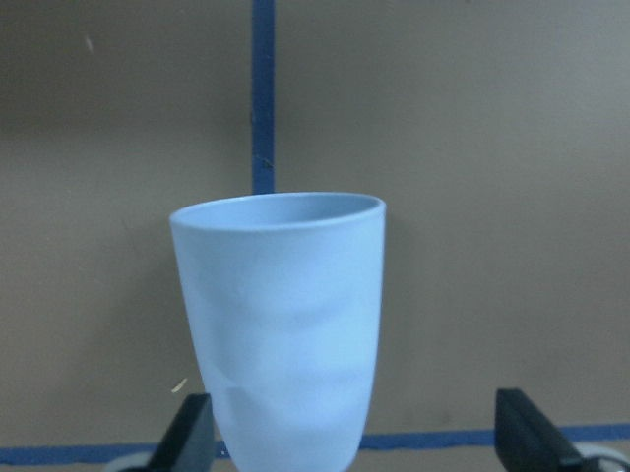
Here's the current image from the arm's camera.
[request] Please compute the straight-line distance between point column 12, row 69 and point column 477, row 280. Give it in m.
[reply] 0.24 m.
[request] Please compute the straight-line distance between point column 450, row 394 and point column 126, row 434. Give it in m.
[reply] 0.16 m.
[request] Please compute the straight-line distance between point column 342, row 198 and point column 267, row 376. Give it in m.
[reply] 0.09 m.
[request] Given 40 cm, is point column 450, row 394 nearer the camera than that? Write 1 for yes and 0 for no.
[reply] 1
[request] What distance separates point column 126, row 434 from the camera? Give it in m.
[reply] 0.22 m.
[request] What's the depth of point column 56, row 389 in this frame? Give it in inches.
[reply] 9 in.
